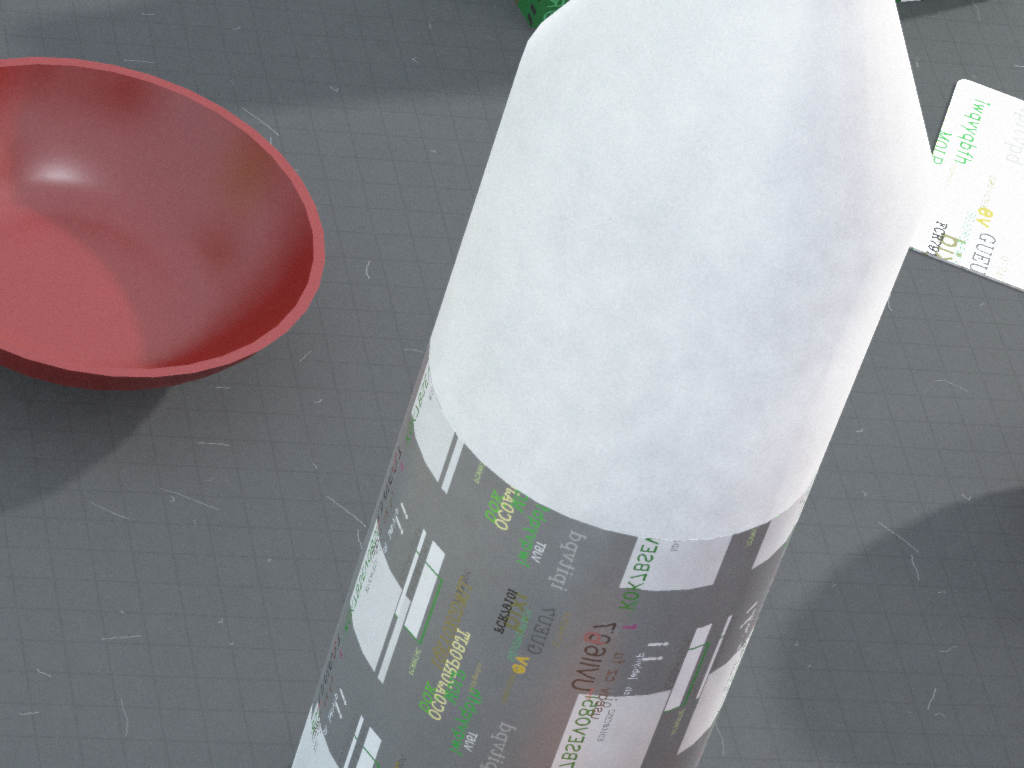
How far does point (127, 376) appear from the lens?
45.52 inches

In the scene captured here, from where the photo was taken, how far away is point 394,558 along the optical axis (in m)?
1.013

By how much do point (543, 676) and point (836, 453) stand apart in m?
0.264

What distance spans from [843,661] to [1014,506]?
3.44 inches

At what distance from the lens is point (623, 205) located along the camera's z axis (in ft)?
3.023

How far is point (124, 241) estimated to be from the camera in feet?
4.041

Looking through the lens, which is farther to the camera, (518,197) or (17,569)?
(17,569)

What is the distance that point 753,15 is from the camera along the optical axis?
910mm

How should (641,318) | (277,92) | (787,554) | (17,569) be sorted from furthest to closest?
(277,92) → (787,554) → (17,569) → (641,318)

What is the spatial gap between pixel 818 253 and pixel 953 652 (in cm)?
29.7

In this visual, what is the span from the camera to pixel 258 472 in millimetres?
1186

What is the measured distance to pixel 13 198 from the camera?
4.042ft

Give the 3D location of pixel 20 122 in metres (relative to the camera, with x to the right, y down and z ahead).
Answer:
(-0.130, -0.069, 1.237)

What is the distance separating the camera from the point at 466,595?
3.266ft

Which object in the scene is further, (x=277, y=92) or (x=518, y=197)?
(x=277, y=92)

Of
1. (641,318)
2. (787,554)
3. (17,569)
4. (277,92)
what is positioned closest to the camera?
(641,318)

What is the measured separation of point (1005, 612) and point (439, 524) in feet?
0.879

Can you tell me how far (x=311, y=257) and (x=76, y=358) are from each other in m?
0.066

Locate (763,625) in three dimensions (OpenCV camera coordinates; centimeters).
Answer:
(6.4, 6.2, 119.1)

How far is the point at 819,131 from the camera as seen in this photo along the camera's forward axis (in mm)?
918

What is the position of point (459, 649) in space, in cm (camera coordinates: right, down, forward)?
(-1.1, 5.7, 100.5)

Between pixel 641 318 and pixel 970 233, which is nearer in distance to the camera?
pixel 641 318

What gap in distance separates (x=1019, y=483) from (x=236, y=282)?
8.59 inches
